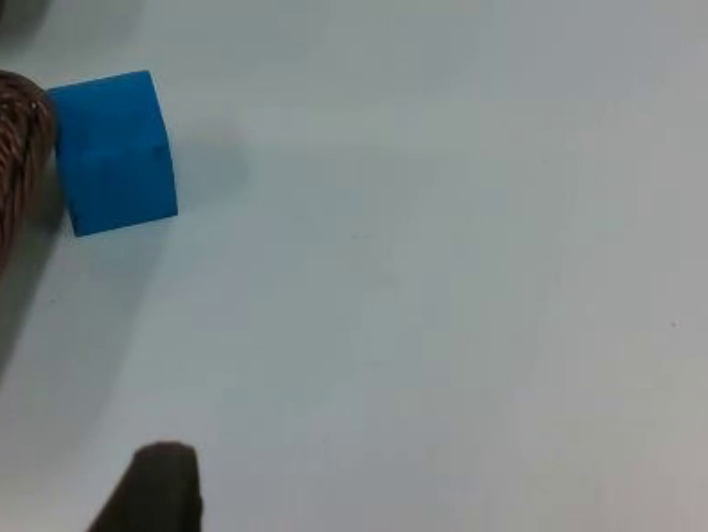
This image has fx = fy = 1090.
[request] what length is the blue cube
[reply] Roughly 67 millimetres
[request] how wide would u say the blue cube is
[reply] Roughly 47 millimetres
